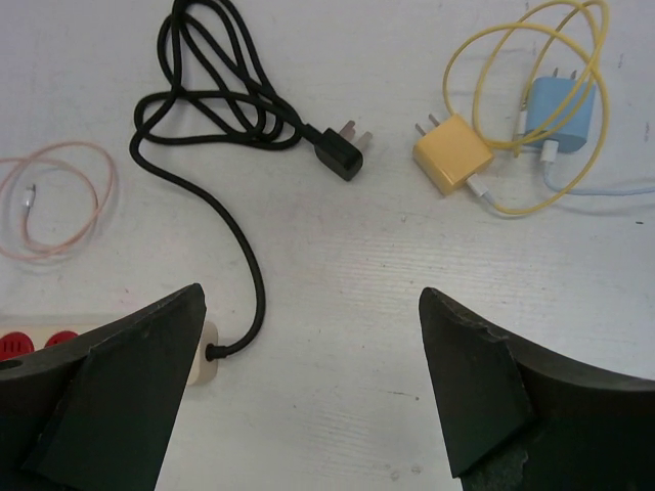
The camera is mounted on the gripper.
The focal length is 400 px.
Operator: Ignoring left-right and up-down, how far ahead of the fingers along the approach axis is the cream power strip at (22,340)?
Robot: 5.9 cm more.
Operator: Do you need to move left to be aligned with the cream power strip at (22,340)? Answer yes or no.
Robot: yes
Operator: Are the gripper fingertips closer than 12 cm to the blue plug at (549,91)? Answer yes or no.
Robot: no
